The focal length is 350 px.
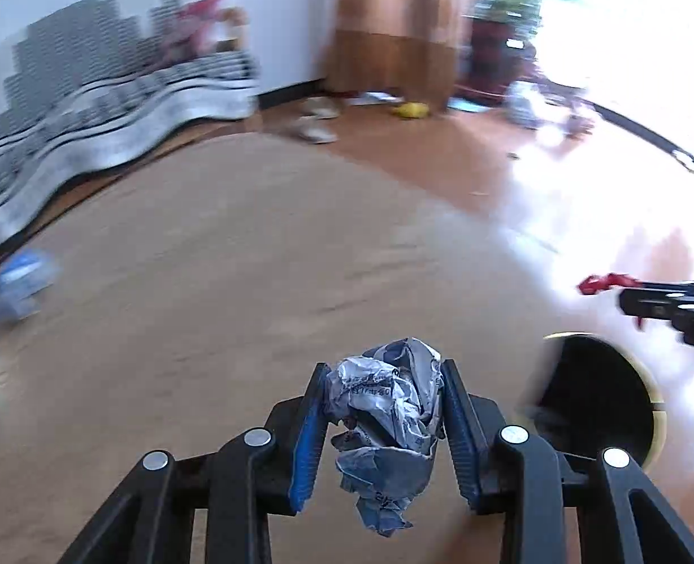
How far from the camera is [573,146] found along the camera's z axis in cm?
159.6

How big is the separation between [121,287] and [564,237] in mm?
1196

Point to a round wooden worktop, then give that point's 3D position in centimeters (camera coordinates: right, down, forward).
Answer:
(200, 281), at (-11.8, -0.1, 26.3)

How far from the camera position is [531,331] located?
0.708 feet

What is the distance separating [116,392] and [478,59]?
8.097ft

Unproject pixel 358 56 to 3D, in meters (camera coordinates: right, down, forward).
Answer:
(0.038, -1.357, 1.782)

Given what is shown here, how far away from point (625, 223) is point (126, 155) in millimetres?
1777

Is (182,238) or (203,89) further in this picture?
(203,89)

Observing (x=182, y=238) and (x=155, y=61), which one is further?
(x=155, y=61)

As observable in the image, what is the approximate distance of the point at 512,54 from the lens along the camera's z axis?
176.7 cm

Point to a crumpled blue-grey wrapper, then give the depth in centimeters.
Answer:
(386, 428), 9.0 centimeters

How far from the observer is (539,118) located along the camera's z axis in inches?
66.78

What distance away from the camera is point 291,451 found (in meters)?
0.074

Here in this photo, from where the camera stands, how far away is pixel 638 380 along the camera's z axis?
378 mm

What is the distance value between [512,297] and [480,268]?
0.036m

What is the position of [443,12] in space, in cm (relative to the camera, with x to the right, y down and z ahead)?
(45.6, -139.4, 134.8)

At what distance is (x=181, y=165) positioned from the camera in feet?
1.346

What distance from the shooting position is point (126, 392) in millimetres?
193

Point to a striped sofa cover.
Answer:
[70,105]

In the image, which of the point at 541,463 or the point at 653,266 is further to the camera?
the point at 653,266
